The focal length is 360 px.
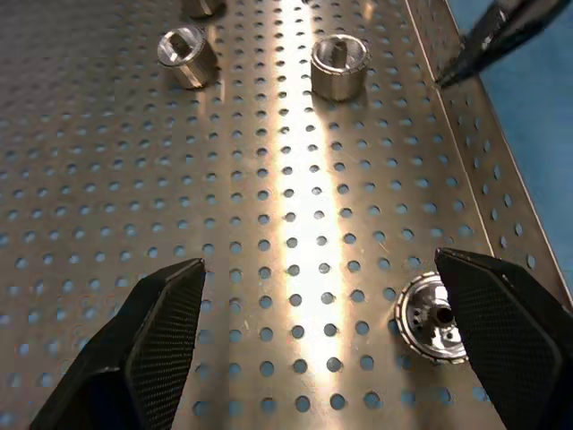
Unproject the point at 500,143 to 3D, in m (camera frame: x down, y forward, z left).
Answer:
(-0.042, 0.204, -0.124)

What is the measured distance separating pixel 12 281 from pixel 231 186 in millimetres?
132

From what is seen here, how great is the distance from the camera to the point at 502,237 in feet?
0.59

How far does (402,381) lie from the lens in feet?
0.51

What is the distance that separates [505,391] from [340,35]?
8.28 inches

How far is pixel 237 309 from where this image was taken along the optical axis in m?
0.17

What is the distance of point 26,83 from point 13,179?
89 mm

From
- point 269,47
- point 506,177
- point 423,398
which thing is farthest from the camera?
point 269,47

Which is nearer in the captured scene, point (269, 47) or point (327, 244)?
point (327, 244)

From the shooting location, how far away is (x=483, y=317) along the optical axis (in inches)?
3.20

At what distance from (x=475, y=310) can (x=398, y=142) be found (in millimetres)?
140

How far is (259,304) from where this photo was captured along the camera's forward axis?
17.3 cm

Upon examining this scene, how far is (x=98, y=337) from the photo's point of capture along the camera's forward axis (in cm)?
6.7

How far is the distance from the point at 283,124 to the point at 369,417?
0.16m

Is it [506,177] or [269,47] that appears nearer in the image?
[506,177]

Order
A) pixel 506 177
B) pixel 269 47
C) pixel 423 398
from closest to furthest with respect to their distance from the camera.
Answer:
pixel 423 398, pixel 506 177, pixel 269 47

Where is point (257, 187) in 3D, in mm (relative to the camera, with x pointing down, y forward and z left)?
(-16, 200, 17)

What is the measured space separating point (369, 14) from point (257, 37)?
8.5cm

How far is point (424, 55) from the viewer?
239 millimetres

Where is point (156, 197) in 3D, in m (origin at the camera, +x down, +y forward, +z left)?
(-0.011, 0.205, 0.076)

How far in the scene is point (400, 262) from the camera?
6.91 inches

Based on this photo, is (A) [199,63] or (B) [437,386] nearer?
(B) [437,386]

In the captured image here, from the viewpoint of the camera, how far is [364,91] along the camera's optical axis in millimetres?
227
